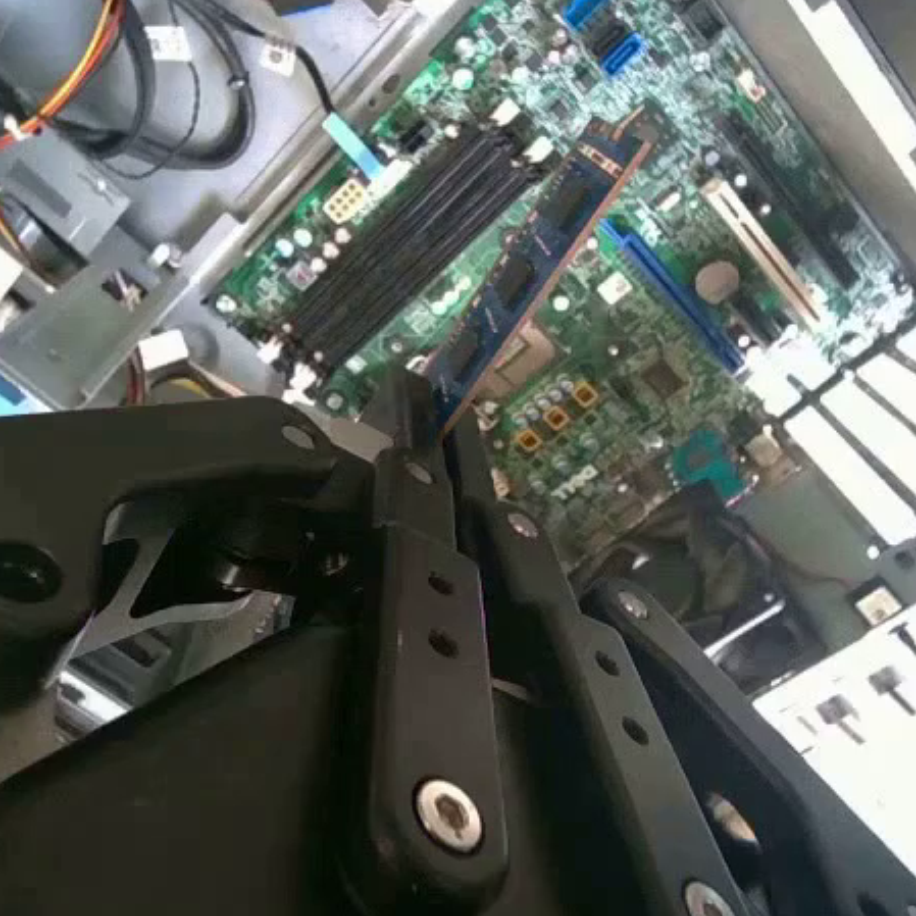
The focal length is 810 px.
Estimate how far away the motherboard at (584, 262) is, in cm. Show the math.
Real size ~ 25.6 cm
Endpoints: (404, 97), (788, 450)
Size in pixels = sqrt((788 - 404)**2 + (450 - 97)**2) = 522 px
Distance = focal length * real size / size in pixels = 810 * 25.6 / 522 = 39.7 cm
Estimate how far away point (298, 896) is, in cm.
5.9
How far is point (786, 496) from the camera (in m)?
0.380
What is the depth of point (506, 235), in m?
0.372
